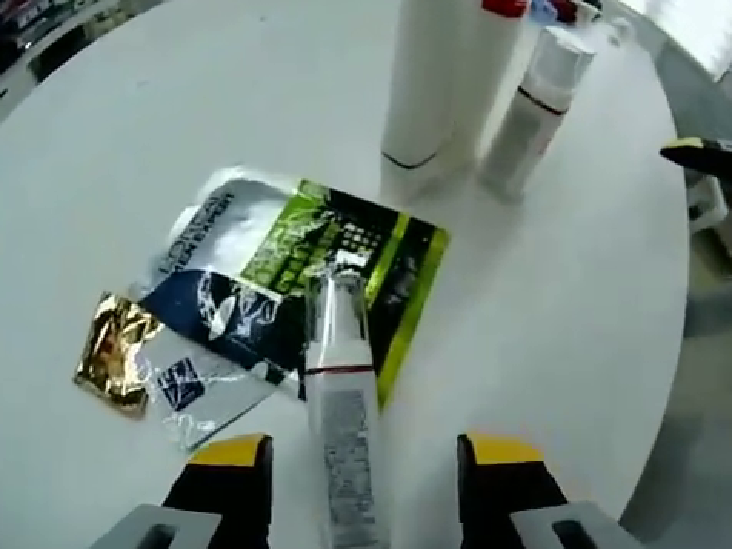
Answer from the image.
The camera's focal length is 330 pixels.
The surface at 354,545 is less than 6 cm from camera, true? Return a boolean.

False

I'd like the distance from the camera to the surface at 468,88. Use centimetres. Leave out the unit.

15.0

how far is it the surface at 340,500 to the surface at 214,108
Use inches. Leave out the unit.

11.8

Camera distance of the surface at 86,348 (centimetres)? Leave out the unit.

14.2

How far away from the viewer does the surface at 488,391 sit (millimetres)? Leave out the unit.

152

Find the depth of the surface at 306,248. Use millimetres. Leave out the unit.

177

